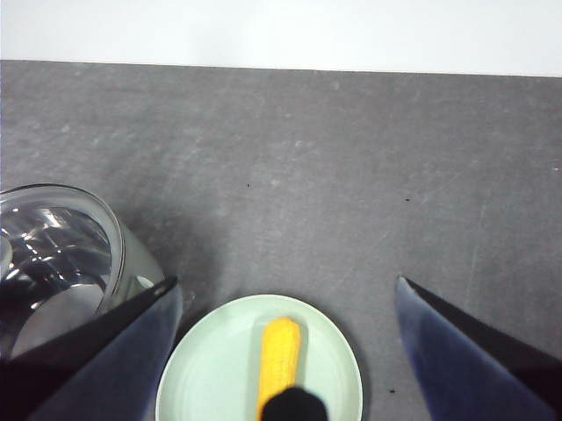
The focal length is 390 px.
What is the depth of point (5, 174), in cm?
63.6
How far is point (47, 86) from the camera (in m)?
0.779
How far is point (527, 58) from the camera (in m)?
0.625
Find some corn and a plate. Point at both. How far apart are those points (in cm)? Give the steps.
Corn: at (282, 332), depth ~ 39.6 cm
Plate: at (212, 372), depth ~ 41.4 cm
Offset in the image plane ~ 8.7 cm
Depth offset = 41.4 - 39.6 = 1.8 cm
Straight-line distance = sqrt(offset in the image plane**2 + depth offset**2) = sqrt(8.7**2 + 1.8**2) = 8.9 cm
